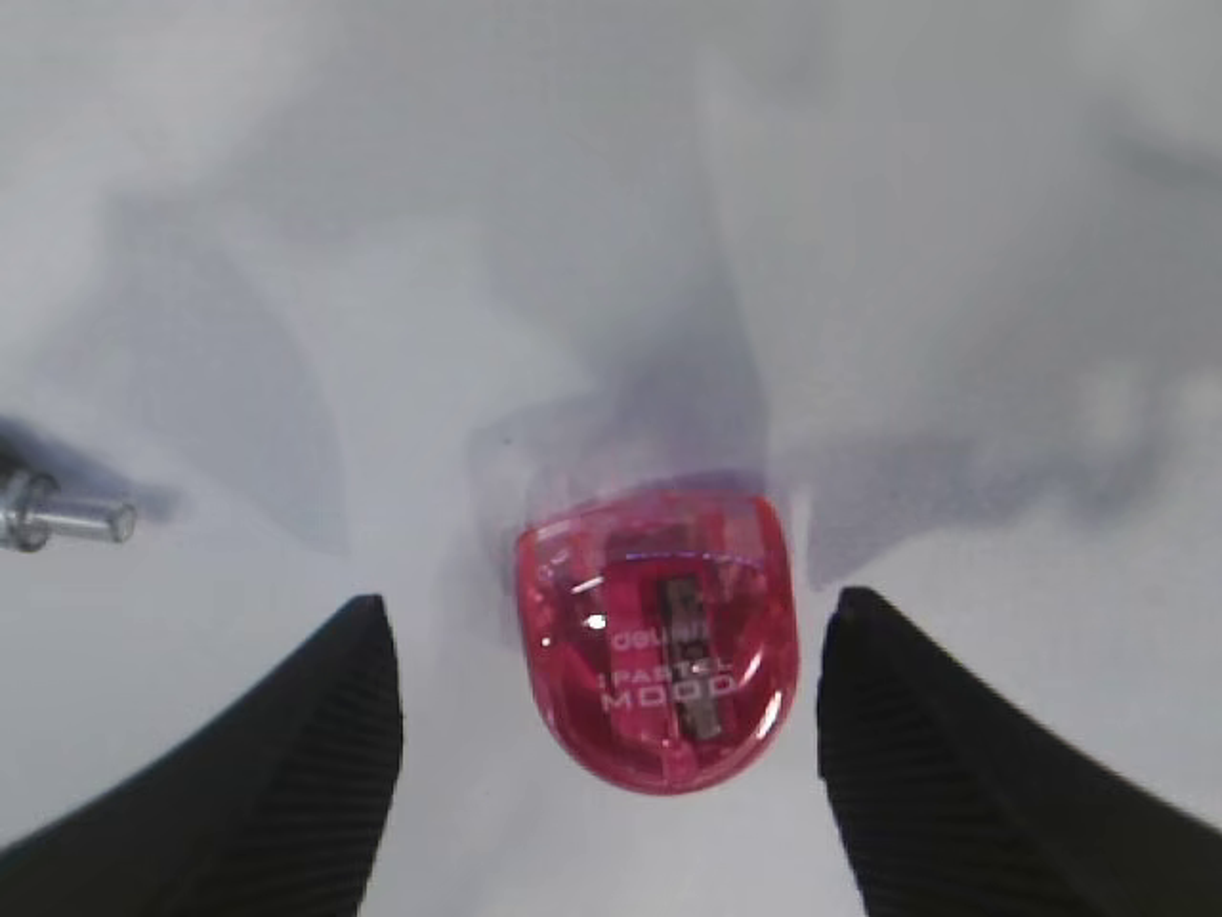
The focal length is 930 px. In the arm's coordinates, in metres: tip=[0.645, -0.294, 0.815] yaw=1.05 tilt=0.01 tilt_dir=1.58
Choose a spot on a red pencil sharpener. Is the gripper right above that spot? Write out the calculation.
Red pencil sharpener: at (655, 640)
Where the gripper would land: (605, 612)
Error right in the image ≈ 0.006 m
Error up in the image ≈ -0.003 m
Image right, in the arm's axes = (cos(yaw), sin(yaw)) = (cos(1.05), sin(1.05)) = (0.498, 0.867)
Image up, in the arm's axes = (-sin(yaw), cos(yaw)) = (-0.867, 0.498)
Move = error right × image right + error up × image up = 0.006 × (0.498, 0.867) + (-0.003) × (-0.867, 0.498) = (0.006, 0.004) m
New position = tip + move = (0.645, -0.294) + (0.006, 0.004) = (0.651, -0.290) m
Length of the move = √(0.006² + 0.004²) = 0.007 m
Lined up (within 0.02 m)? 0.007 < 0.02, so yes
